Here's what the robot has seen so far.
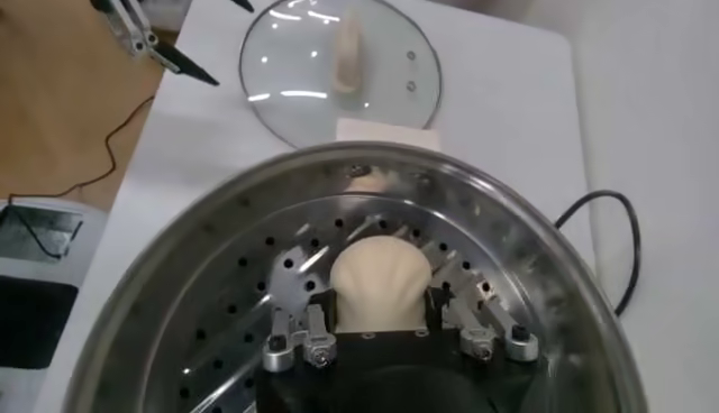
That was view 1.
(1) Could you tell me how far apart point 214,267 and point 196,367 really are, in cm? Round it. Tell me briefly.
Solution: I'd say 6 cm.
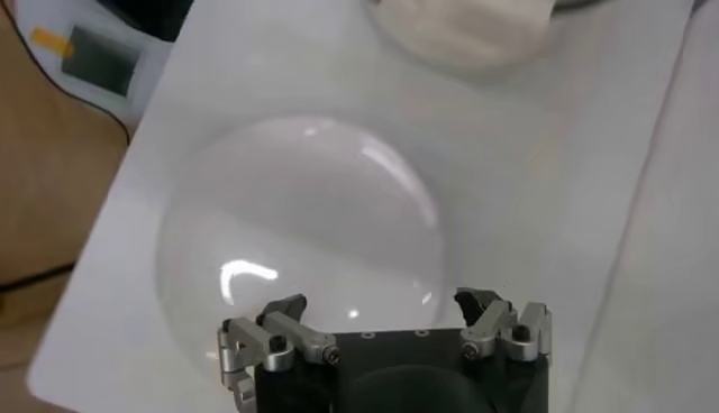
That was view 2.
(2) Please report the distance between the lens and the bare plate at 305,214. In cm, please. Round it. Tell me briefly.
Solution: About 43 cm.
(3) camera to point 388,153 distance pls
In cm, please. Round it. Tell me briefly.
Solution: 42 cm, roughly.
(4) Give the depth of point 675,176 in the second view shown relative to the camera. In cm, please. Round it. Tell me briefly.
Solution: Point 675,176 in the second view shown sits about 43 cm away.
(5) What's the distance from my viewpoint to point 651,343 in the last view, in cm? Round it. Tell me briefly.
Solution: That's 38 cm.
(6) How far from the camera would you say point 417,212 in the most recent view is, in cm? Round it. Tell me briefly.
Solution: Its depth is about 43 cm.
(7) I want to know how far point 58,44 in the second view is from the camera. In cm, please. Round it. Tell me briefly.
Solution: It's roughly 89 cm from the lens.
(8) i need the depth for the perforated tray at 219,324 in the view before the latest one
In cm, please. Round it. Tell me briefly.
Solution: It's roughly 24 cm from the lens.
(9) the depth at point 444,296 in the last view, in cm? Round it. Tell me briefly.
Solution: Around 44 cm.
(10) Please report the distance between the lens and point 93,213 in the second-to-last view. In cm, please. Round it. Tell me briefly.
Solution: The depth is 92 cm.
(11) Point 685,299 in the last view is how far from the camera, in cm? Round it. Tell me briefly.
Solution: Estimated at 36 cm.
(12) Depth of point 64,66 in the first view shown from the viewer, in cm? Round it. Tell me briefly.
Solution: I'd say 128 cm.
